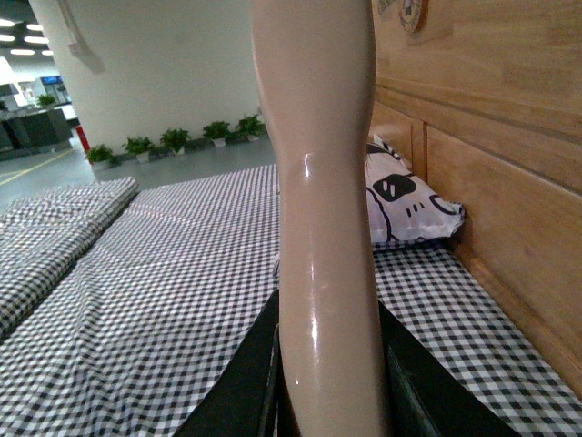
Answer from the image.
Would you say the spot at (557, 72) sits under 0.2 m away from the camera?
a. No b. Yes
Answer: a
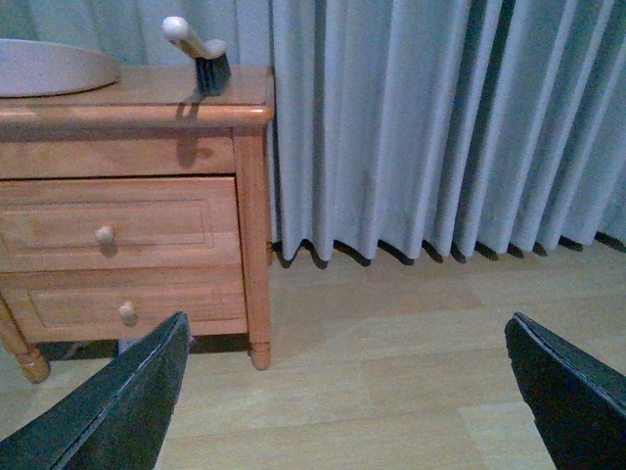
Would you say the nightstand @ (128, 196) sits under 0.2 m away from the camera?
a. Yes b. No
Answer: b
